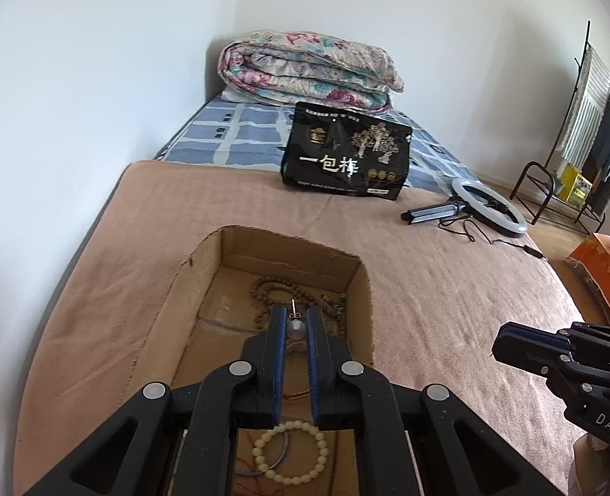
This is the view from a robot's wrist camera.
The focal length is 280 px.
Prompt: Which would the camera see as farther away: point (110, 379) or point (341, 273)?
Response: Point (341, 273)

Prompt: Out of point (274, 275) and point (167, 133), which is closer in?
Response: Point (274, 275)

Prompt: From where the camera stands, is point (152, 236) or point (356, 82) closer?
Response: Point (152, 236)

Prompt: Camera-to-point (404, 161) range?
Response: 49.3 centimeters

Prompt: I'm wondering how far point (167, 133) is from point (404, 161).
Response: 57.4 centimeters

